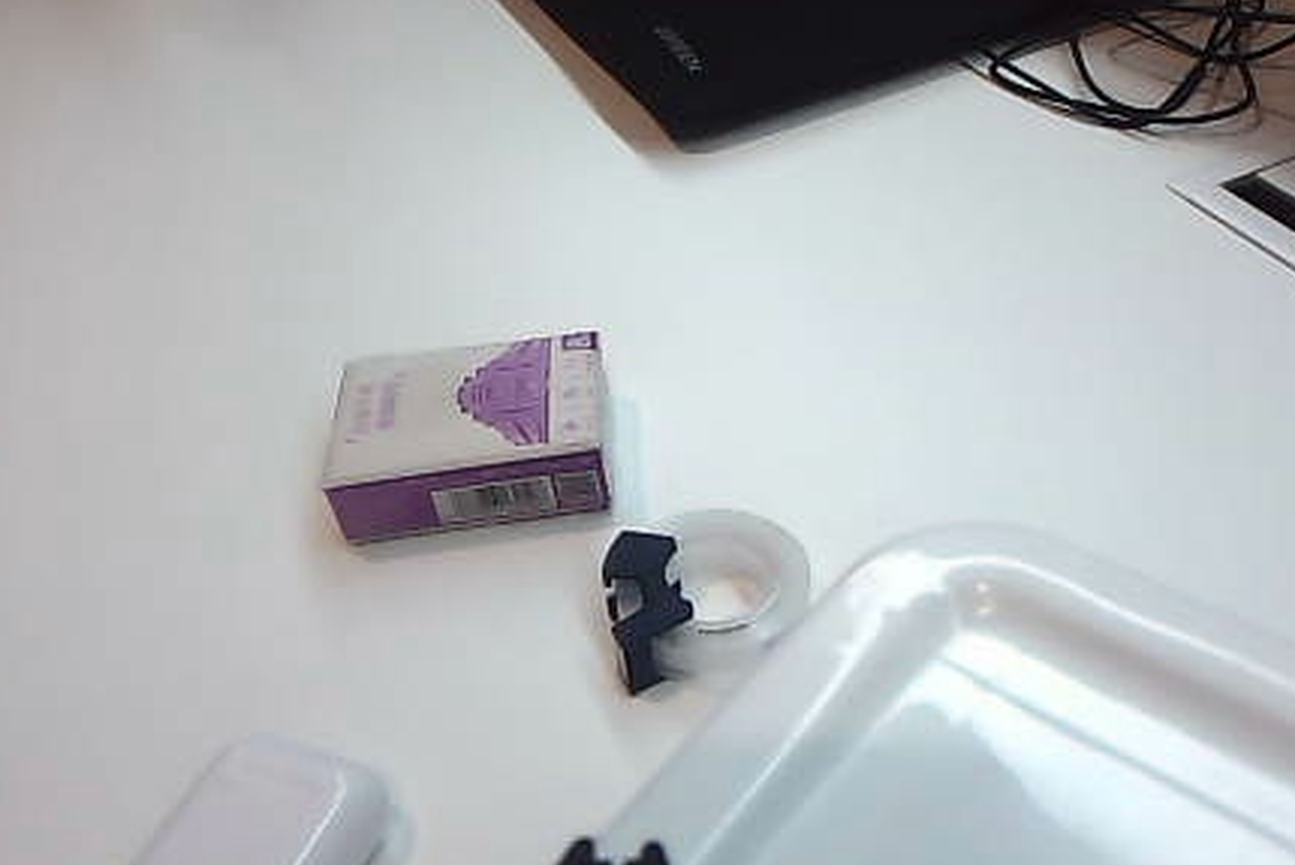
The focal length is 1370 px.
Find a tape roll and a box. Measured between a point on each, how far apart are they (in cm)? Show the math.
Tape roll: pixel (742, 568), depth ≈ 34.3 cm
Box: pixel (480, 432), depth ≈ 36.5 cm
Offset across the image ≈ 7.7 cm
Depth offset = 36.5 - 34.3 = 2.2 cm
Straight-line distance = √(offset across the image² + depth offset²) = √(7.7² + 2.2²) = 8.0 cm
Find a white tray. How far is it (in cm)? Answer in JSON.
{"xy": [1028, 824], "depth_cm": 28.4}
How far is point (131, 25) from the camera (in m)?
0.671
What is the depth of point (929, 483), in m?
0.374
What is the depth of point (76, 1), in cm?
70.1
